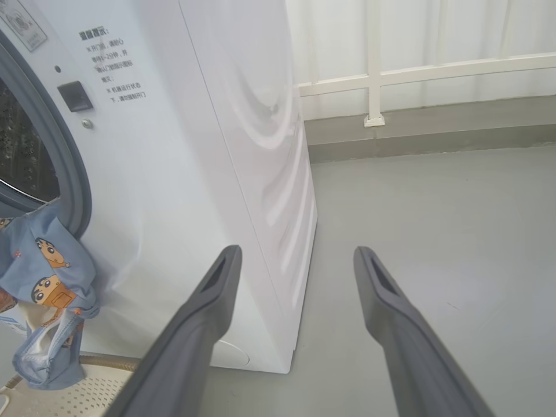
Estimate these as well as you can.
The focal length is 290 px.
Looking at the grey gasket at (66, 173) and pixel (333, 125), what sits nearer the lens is the grey gasket at (66, 173).
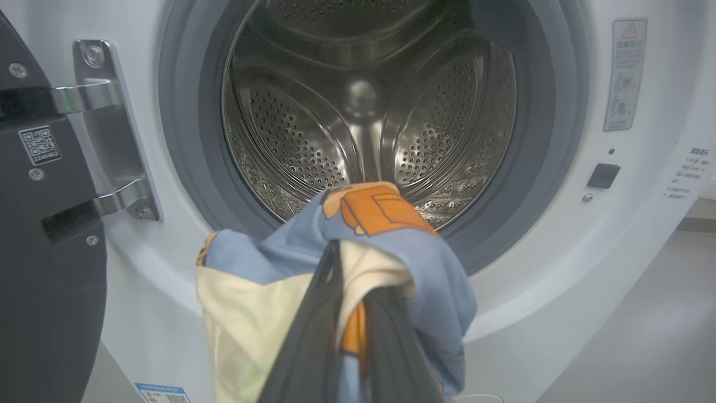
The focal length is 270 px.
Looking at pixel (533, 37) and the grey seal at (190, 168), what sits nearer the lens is pixel (533, 37).
